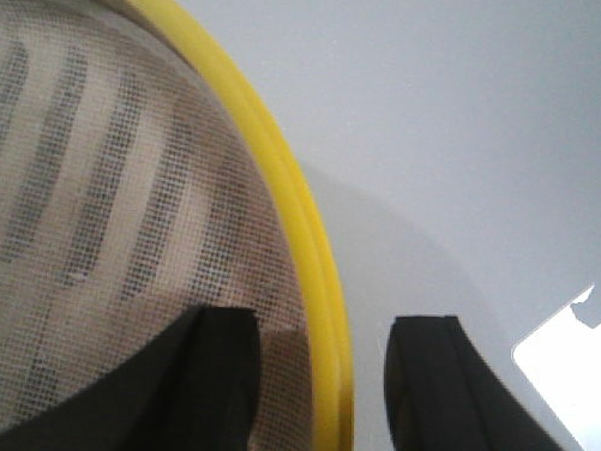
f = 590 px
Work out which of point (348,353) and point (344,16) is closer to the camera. point (348,353)
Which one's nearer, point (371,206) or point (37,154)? point (37,154)
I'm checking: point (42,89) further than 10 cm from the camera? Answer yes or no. Yes.
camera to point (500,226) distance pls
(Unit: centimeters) 22.8
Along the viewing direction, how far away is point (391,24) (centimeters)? 24.1
